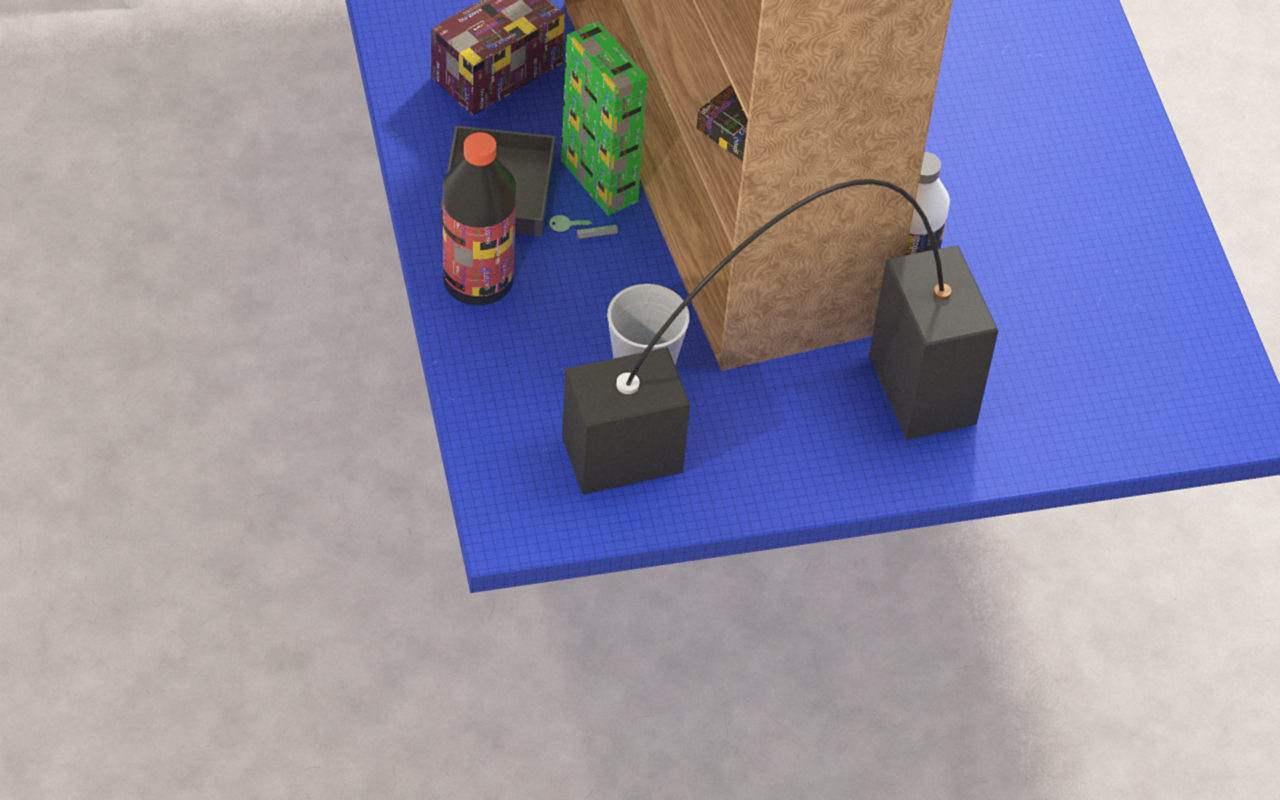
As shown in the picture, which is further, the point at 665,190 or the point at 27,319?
the point at 27,319

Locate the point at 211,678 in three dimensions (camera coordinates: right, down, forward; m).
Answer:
(-0.512, 0.333, 3.679)

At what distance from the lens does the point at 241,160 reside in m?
4.176

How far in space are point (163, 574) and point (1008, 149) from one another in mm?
1219

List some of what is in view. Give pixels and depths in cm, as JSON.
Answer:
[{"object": "bottle", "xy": [479, 225], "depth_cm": 292.9}]

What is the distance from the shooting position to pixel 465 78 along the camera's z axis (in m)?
3.145

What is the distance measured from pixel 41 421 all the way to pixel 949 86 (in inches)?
51.82

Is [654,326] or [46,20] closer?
[654,326]

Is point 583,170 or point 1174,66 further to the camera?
point 1174,66

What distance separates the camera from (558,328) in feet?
9.887

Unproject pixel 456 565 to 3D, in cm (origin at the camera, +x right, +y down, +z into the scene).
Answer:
(-22.6, 20.4, 379.5)

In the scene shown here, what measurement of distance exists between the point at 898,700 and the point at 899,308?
94.1cm

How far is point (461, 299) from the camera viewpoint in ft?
9.921

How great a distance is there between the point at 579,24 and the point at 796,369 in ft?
1.636

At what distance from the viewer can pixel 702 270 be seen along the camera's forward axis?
3.061 m

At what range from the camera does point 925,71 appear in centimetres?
273.0

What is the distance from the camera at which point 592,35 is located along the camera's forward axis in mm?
2998

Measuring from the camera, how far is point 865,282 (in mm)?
2953
